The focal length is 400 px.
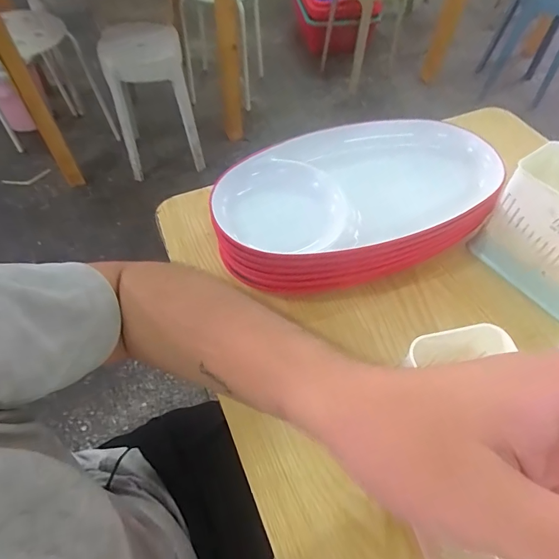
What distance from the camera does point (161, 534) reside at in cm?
35.7

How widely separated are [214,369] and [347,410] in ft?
0.331

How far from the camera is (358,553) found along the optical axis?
12.37 inches

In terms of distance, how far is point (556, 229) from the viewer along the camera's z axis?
1.268ft

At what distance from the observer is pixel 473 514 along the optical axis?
0.405 ft

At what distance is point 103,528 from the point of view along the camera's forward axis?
10.83 inches

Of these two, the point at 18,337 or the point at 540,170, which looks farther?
the point at 540,170

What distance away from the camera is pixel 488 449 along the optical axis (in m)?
0.131

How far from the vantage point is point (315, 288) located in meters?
0.415

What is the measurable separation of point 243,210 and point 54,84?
6.898 feet

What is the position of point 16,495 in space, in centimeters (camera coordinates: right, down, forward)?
(-14.8, 12.2, 22.4)

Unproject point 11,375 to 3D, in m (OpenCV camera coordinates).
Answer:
(-0.155, 0.056, 0.231)

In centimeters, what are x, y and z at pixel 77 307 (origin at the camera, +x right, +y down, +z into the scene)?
(-13.8, 1.9, 27.2)

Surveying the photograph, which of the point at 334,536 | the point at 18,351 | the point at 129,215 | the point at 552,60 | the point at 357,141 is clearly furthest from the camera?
the point at 552,60

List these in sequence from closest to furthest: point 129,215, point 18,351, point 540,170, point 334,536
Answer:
point 18,351
point 334,536
point 540,170
point 129,215

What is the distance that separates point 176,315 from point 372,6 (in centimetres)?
225.0

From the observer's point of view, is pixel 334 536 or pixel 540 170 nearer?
pixel 334 536

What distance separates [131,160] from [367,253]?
1529 millimetres

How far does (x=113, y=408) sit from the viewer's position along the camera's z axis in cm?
111.4

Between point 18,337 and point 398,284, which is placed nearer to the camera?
point 18,337

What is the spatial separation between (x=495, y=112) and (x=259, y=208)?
47.3cm

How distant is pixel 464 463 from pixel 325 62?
2.292 metres

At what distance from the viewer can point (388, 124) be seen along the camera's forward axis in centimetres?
48.7
